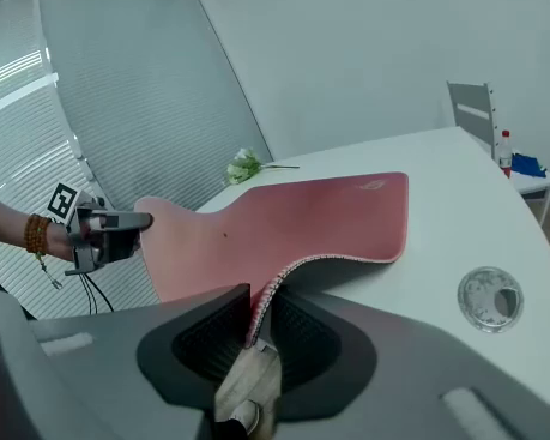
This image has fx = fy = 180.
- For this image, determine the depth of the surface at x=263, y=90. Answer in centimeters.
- Roughly 104.6 cm
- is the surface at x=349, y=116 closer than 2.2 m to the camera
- Yes
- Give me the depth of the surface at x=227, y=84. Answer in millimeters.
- Roughly 978 mm
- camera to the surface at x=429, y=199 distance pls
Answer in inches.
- Roughly 8.8 in
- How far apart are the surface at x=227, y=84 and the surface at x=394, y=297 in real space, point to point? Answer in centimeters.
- Roughly 134.3 cm
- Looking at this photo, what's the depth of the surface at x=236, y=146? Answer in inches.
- Roughly 42.8 in
